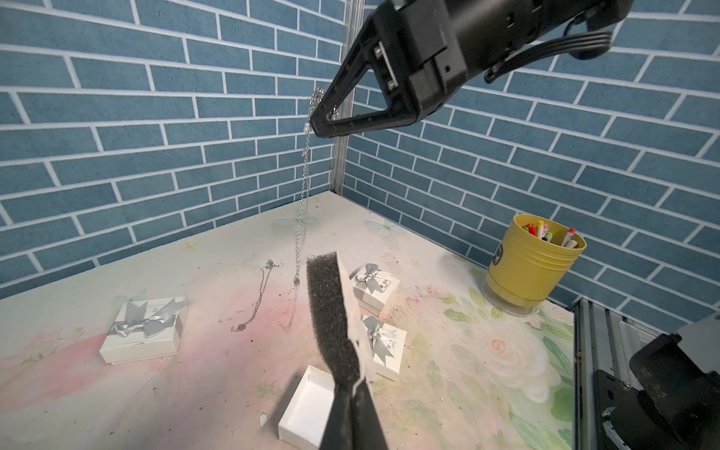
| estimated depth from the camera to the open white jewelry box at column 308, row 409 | 307 mm |
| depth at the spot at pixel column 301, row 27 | 573 mm |
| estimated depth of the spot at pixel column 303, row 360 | 356 mm |
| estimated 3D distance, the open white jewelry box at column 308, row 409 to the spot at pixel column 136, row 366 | 222 mm |
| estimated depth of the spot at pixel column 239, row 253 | 517 mm |
